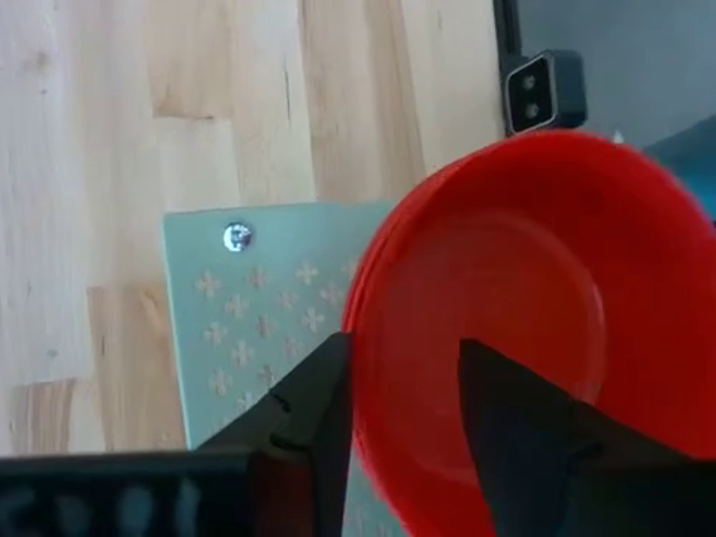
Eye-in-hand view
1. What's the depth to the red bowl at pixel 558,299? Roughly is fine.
7 in
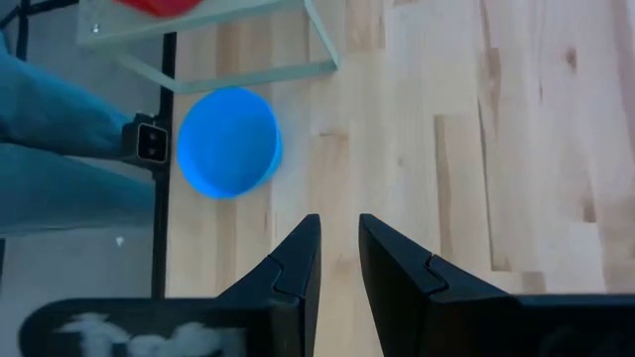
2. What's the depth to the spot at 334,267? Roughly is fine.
13 in
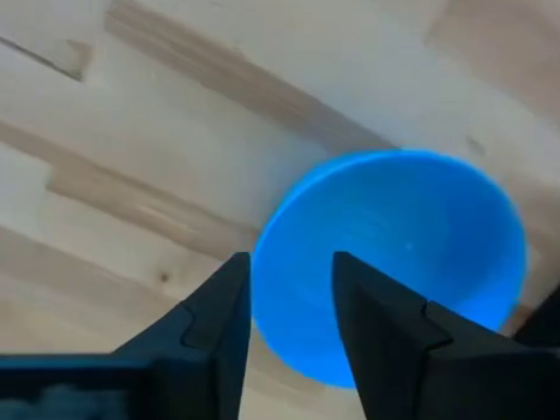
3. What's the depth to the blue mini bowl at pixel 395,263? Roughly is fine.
8 in
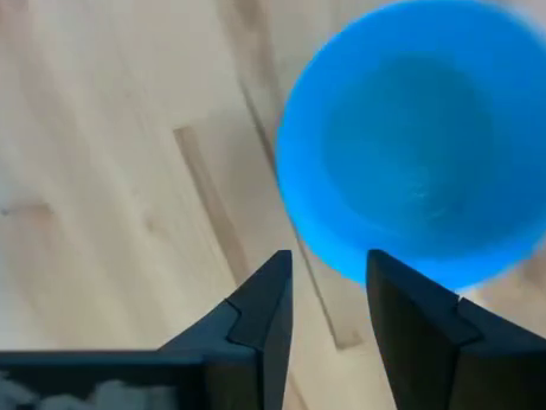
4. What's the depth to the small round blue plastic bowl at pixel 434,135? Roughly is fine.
7 in
